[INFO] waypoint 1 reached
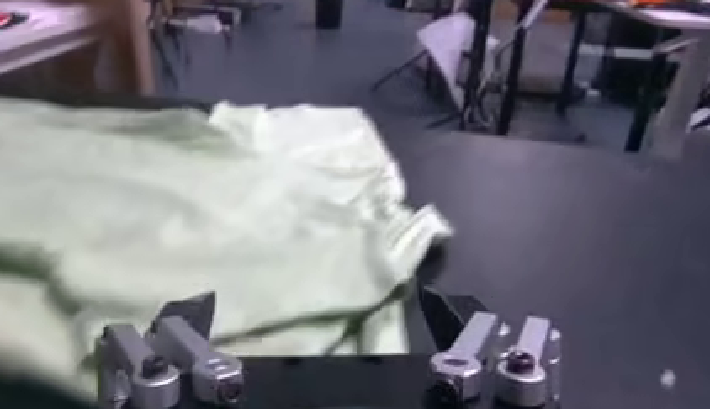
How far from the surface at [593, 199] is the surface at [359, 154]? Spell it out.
twenty centimetres

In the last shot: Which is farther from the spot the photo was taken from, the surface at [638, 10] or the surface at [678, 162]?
the surface at [638, 10]

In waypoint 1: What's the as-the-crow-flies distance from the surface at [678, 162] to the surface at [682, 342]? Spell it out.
twenty-eight centimetres

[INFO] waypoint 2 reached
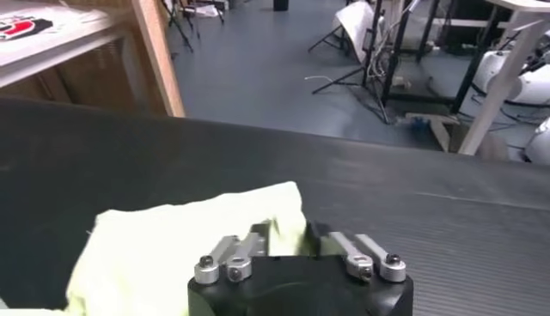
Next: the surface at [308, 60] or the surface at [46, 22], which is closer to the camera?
the surface at [46, 22]

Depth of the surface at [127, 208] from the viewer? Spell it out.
twenty-two centimetres

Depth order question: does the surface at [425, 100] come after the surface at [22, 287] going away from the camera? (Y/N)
Y

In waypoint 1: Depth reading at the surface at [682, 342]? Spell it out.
thirty-three centimetres

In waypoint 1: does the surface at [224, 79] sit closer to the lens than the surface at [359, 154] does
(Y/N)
N

